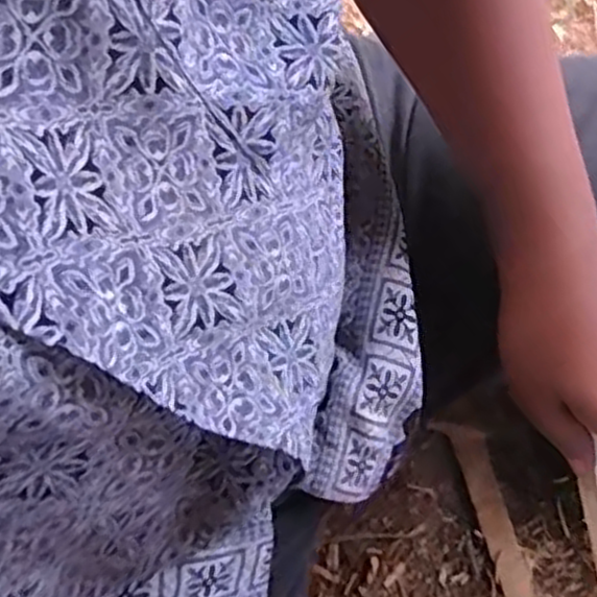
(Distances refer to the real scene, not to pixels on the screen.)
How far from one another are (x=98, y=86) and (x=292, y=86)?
0.075 metres

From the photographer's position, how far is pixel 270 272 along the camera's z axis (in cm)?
28.0

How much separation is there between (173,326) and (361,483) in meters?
0.170

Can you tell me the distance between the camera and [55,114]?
0.224 metres

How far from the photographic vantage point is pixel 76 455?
0.255 m

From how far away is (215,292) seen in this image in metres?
0.264

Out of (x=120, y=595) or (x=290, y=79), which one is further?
(x=120, y=595)

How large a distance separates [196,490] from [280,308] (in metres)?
0.073

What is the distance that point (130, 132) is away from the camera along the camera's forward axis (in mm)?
242

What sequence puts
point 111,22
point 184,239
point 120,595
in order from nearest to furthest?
1. point 111,22
2. point 184,239
3. point 120,595

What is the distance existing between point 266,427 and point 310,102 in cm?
11.4

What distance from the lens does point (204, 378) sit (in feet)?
0.856

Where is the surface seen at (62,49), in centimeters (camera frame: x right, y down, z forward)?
(-6.0, -6.3, 21.9)

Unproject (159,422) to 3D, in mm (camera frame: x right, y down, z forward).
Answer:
(-44, 40, 266)

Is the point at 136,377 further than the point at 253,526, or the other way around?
the point at 253,526

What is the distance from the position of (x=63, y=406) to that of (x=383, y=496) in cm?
38.9

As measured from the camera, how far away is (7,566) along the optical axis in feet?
0.885

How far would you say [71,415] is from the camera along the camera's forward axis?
9.24 inches

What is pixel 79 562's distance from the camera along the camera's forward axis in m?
0.296

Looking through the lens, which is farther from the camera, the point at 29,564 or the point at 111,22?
the point at 29,564

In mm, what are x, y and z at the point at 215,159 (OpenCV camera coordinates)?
(-26, -44, 265)

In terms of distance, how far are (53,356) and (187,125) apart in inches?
3.17

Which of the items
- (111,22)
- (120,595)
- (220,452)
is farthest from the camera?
(120,595)
